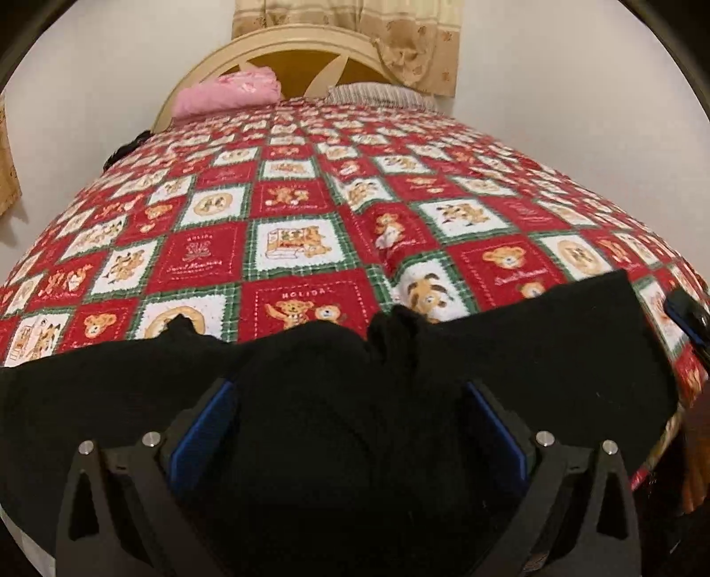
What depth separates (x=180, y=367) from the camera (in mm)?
117

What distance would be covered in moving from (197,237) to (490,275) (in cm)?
26.7

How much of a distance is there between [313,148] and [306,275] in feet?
1.153

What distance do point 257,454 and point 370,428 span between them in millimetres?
53

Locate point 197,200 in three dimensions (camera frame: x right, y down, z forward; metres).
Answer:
(-0.191, -0.131, 0.292)

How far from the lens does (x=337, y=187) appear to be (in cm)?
30.8

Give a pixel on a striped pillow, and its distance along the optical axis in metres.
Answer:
[381,94], 1.133 metres

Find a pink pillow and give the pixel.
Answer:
(227,90)

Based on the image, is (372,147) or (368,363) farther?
(372,147)

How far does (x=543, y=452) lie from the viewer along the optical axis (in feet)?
0.208

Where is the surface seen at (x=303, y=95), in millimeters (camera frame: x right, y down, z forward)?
(-269, -1277, 1294)

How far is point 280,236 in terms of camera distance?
241mm

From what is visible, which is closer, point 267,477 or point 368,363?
point 267,477

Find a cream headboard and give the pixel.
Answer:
(310, 45)

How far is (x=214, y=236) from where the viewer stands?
0.239 m

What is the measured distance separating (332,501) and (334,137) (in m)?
0.626

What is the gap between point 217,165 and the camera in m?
0.375

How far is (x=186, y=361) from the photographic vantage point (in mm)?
118

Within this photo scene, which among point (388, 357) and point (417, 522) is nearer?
point (417, 522)

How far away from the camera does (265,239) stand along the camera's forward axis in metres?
0.237
